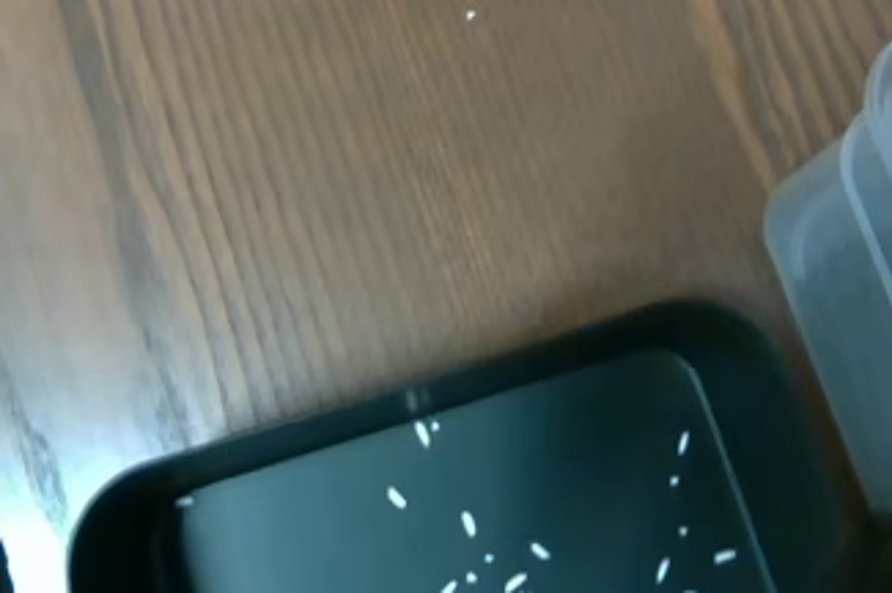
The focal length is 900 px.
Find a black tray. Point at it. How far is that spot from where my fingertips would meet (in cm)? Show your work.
Where the fingertips would meet: at (403, 565), depth ≈ 9.5 cm
Black tray: at (251, 536), depth ≈ 25.7 cm
Forward = object depth − fingertip depth = 25.7 − 9.5 = 16.2 cm
Right of the fingertips ≈ -4.6 cm
Down from the fingertips ≈ 4.9 cm
Total distance = √(forward² + right² + down²) = √(16.2² + (-4.6)² + 4.9²) = 17.5 cm
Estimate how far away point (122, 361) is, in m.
0.269
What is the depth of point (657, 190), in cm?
27.7
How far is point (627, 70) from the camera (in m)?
0.285
